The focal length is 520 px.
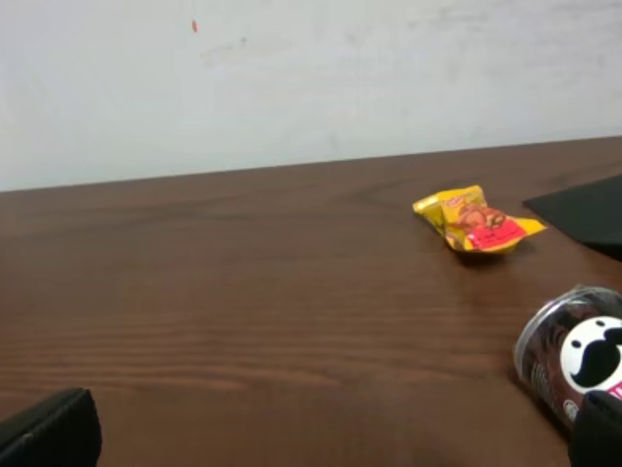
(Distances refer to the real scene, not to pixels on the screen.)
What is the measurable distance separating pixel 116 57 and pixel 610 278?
55.1 cm

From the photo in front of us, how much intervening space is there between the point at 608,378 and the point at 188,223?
0.41 m

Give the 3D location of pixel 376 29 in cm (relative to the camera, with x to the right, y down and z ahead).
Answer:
(7.0, -21.7, 54.6)

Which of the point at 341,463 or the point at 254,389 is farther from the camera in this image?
the point at 254,389

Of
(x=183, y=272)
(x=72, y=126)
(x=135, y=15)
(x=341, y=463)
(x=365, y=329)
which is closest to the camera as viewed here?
(x=341, y=463)

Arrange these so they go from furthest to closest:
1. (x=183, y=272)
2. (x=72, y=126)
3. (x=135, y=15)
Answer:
(x=72, y=126) > (x=135, y=15) > (x=183, y=272)

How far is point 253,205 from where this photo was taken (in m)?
0.54

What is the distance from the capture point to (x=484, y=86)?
0.56 m

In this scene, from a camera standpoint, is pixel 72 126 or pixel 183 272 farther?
pixel 72 126

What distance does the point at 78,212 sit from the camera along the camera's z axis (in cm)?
59.0

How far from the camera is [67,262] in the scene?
19.43 inches

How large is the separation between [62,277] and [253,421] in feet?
0.87

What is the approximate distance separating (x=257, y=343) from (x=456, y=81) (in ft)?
1.23

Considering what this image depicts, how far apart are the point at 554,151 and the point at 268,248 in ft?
1.09

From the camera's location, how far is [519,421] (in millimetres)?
275

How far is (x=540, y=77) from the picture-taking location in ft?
1.82

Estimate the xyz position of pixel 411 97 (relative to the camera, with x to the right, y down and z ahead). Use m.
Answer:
(0.114, -0.153, 0.580)

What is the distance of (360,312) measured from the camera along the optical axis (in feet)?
1.22

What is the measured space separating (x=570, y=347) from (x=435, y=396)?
0.285ft

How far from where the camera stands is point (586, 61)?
1.772 feet

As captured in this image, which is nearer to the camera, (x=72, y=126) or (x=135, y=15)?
(x=135, y=15)

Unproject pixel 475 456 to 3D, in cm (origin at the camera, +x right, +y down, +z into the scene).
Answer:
(8.5, 11.5, 26.2)

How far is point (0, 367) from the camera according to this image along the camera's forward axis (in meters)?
0.38
